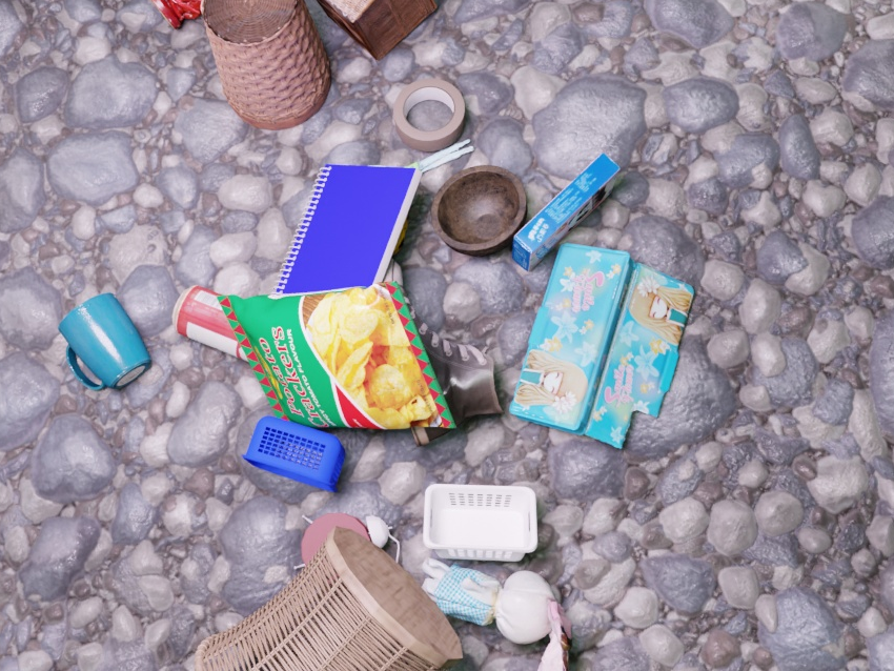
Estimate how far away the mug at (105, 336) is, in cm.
123.8
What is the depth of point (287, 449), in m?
1.135
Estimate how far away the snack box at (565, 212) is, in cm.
119.5
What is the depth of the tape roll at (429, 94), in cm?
127.2
